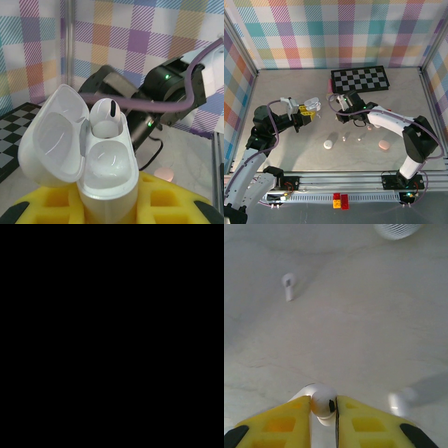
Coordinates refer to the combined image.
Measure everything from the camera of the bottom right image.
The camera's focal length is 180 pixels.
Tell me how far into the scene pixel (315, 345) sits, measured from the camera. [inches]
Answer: ~8.0 inches
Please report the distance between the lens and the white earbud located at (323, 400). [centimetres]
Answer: ~8.5 centimetres
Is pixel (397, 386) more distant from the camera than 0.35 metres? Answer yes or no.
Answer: No
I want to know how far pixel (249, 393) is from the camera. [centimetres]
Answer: ~20.5 centimetres
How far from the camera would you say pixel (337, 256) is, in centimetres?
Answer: ~21.7 centimetres
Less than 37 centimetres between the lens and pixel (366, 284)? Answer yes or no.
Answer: Yes
